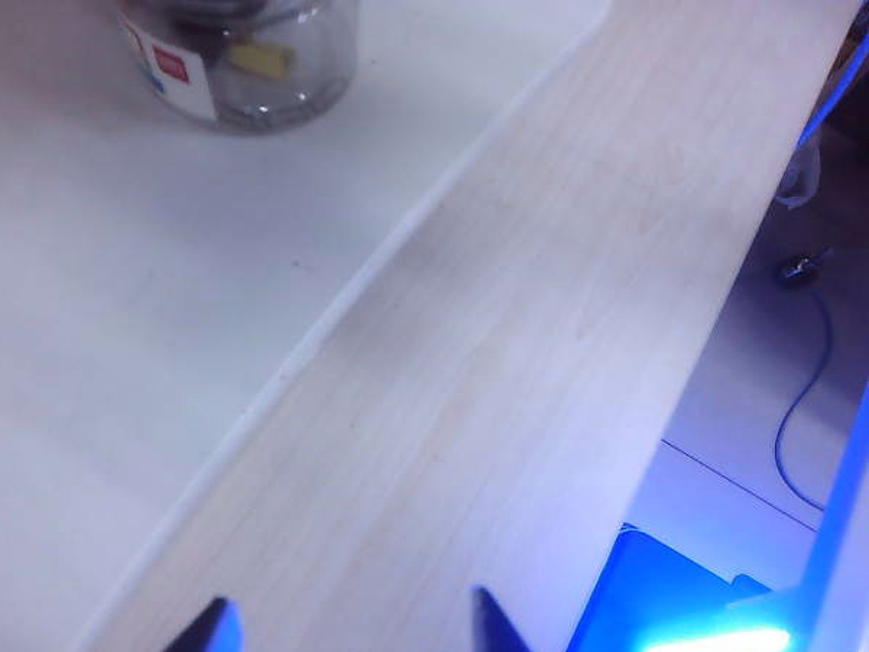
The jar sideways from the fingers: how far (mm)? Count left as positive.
+55
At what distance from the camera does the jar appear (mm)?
258
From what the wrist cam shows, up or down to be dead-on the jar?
up
